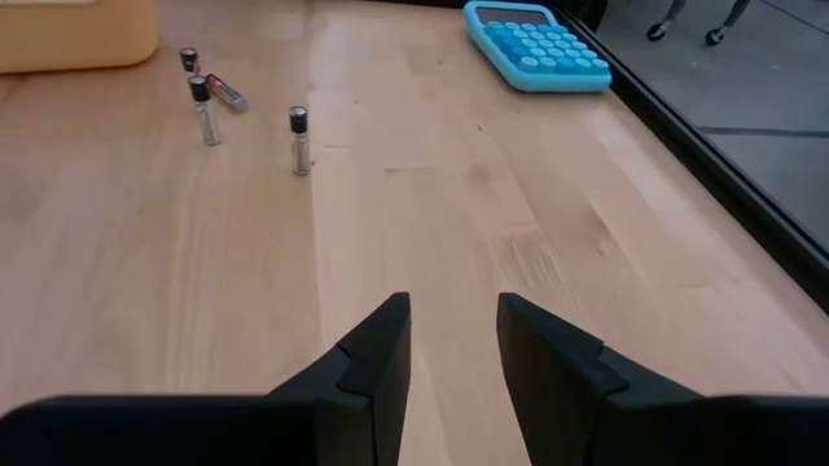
Prompt: Is the small dark cylindrical battery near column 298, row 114 more than 200 millimetres distant from the gripper fingertips along a straight line? (Y/N)
Response: N

Prompt: When the small dark cylindrical battery is moved to the blue calculator, does it go right or left in the photo?
Response: Right

Prompt: Answer farther or closer: relative to the camera, which way must the blue calculator move to reach the small dark cylindrical battery?
Response: Closer

